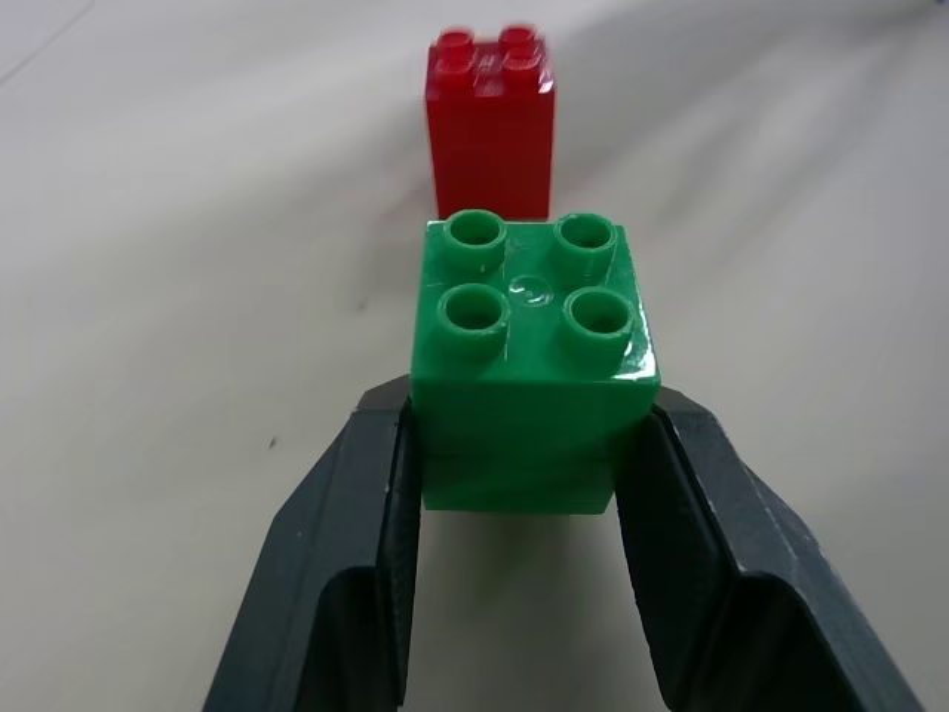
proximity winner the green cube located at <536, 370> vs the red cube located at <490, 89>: the green cube
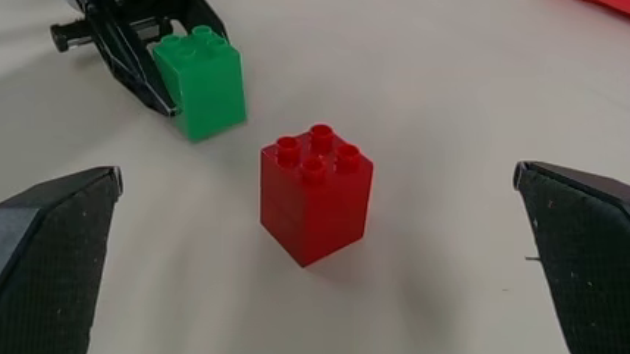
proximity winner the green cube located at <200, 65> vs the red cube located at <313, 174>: the red cube
